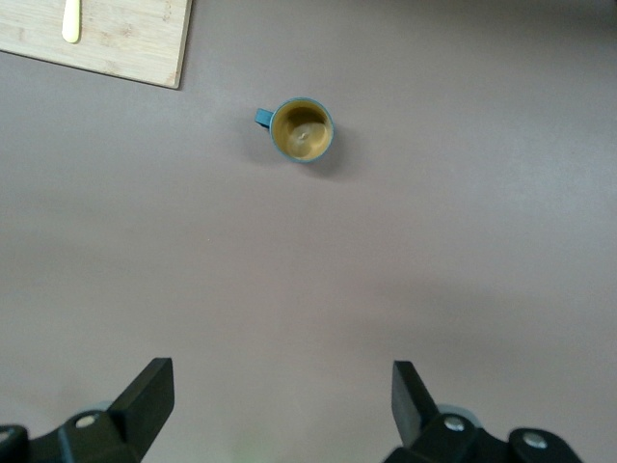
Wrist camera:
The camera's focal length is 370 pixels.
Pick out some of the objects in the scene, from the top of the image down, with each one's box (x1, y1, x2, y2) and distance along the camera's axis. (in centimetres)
1. wooden cutting board: [0, 0, 192, 88], 54.2 cm
2. blue mug: [255, 97, 334, 163], 55.0 cm

